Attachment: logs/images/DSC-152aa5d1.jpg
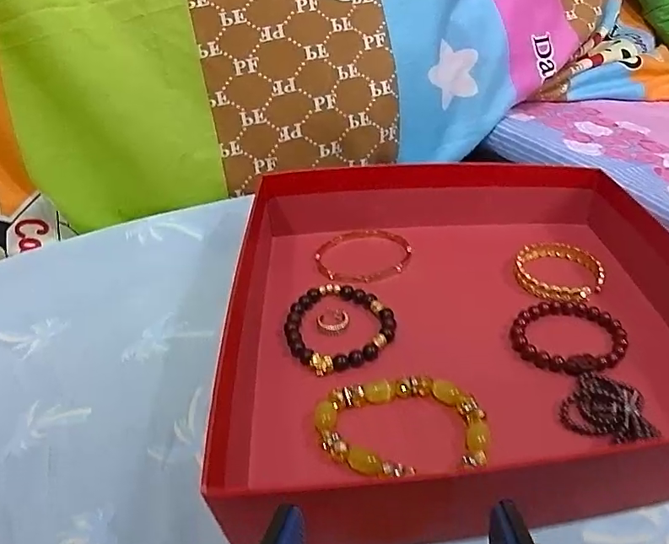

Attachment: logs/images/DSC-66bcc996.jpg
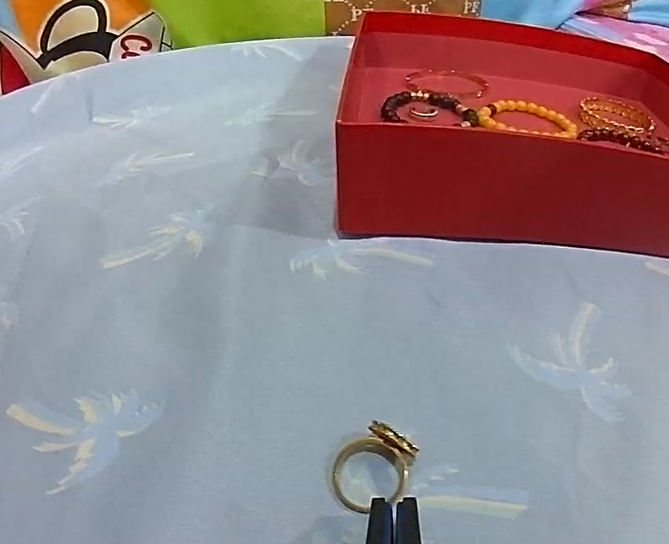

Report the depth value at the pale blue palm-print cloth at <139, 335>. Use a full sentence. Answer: The distance from the camera to the pale blue palm-print cloth at <139, 335> is 17.4 centimeters.
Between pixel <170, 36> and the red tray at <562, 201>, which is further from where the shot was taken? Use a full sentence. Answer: Comparing the red tray at <562, 201> with pixel <170, 36>, the object at greater depth is pixel <170, 36>.
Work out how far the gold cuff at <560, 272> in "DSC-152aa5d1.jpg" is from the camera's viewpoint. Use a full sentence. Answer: The gold cuff at <560, 272> in "DSC-152aa5d1.jpg" appears at a camera distance of 30.8 centimeters.
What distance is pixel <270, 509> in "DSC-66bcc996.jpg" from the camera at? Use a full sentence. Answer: The distance from the camera to pixel <270, 509> in "DSC-66bcc996.jpg" comes out to 12.2 centimeters.
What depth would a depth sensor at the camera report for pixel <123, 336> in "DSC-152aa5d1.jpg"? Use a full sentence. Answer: Relative to the camera, pixel <123, 336> in "DSC-152aa5d1.jpg" sits at a depth of 28.8 centimeters.
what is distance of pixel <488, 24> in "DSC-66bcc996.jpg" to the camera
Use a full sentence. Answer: The camera sees pixel <488, 24> in "DSC-66bcc996.jpg" at a depth of 35.6 centimeters.
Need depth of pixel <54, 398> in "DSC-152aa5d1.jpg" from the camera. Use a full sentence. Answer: The photo places pixel <54, 398> in "DSC-152aa5d1.jpg" at a depth of 25.0 centimeters.
